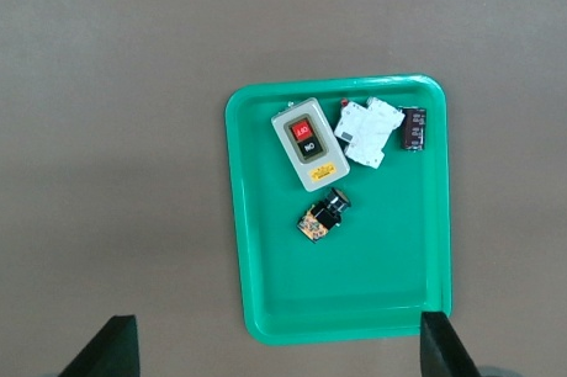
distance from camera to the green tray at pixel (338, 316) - 626 millimetres
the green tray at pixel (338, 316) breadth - 270 millimetres
